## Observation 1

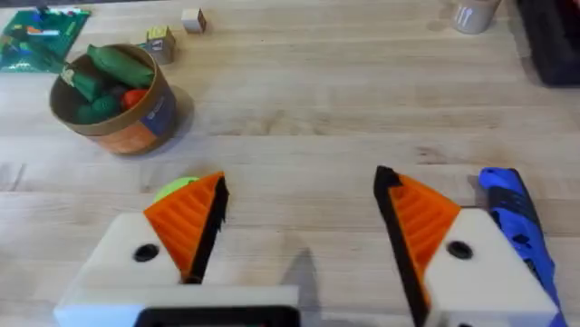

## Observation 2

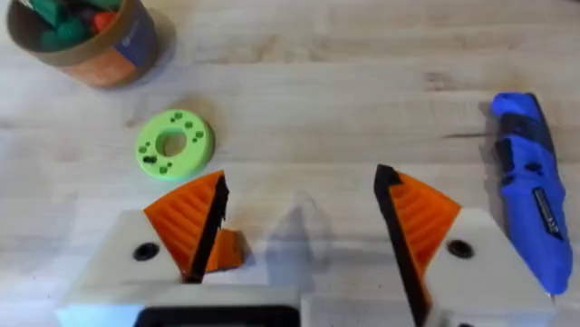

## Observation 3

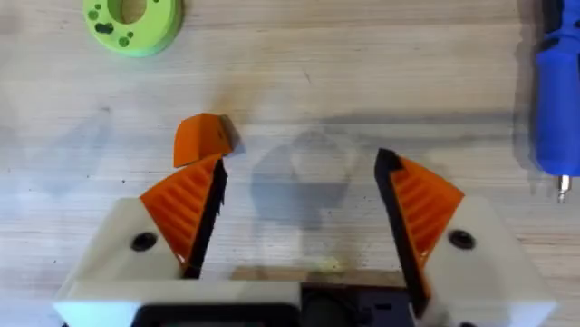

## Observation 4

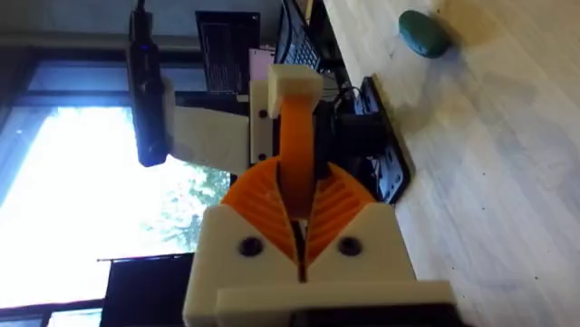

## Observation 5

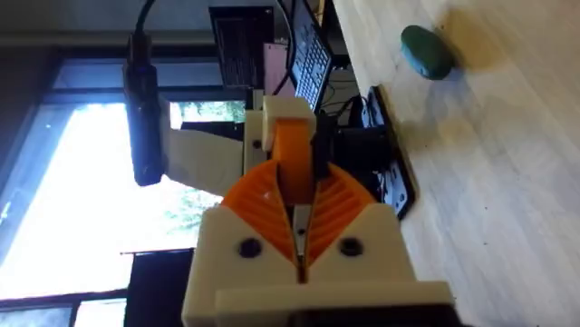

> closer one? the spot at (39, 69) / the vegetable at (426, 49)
the vegetable at (426, 49)
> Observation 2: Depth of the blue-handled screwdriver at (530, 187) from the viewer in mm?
333 millimeters
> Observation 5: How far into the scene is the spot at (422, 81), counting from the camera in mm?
378 millimeters
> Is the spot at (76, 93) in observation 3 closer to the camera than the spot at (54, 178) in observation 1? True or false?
true
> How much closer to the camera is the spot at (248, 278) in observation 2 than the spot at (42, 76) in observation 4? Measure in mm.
3534 millimeters
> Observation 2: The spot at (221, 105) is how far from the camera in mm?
428 millimeters
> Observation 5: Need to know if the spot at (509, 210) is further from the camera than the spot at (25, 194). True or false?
false
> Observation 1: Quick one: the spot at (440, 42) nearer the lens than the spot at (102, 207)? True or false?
false
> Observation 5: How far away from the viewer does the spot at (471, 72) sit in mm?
292 millimeters
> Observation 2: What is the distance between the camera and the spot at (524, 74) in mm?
408 millimeters
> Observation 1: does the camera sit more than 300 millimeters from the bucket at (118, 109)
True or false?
true
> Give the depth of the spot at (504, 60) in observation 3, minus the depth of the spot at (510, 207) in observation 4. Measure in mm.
57 millimeters
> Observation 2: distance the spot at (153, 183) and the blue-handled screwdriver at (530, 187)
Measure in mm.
416 millimeters
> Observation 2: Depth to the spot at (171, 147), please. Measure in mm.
407 millimeters
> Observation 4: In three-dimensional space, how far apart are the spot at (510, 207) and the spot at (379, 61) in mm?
308 millimeters
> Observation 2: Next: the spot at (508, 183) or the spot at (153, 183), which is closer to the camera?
the spot at (508, 183)
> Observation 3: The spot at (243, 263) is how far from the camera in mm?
338 millimeters
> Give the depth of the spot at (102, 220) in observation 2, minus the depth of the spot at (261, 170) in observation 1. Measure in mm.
-72 millimeters
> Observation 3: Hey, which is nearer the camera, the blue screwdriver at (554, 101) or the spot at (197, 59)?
the blue screwdriver at (554, 101)
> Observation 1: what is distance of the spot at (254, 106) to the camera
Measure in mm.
519 millimeters
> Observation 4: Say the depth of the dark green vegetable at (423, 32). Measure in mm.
332 millimeters
